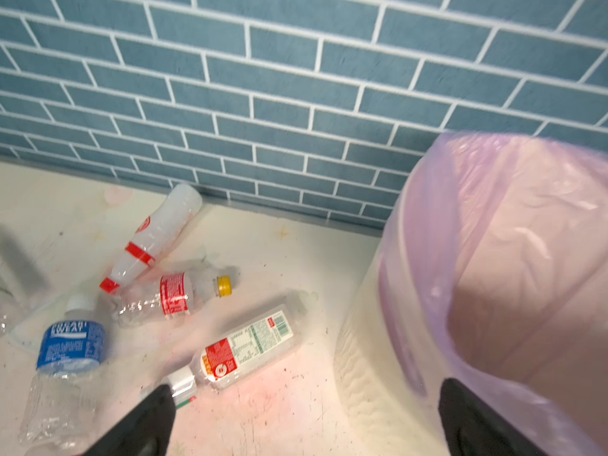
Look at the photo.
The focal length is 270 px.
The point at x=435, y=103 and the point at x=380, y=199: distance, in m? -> 0.178 m
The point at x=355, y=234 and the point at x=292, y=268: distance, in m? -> 0.156 m
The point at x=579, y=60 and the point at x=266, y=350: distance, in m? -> 0.484 m
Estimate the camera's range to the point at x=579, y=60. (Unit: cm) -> 30.7 cm
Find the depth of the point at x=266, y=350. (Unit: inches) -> 13.8 in
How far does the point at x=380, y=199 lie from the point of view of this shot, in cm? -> 50.7 cm
